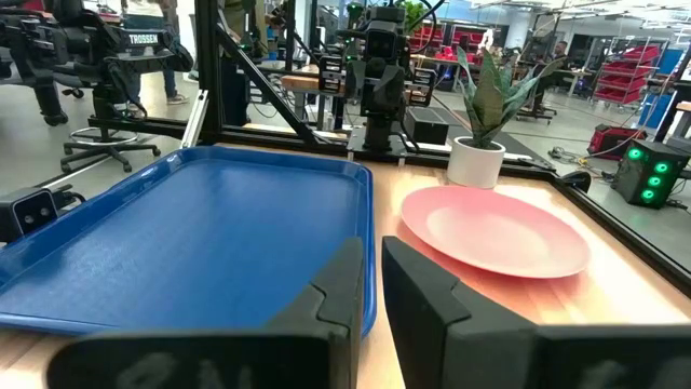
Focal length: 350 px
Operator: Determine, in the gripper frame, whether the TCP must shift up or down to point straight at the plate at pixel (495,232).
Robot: down
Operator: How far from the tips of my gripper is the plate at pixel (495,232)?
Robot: 0.44 m
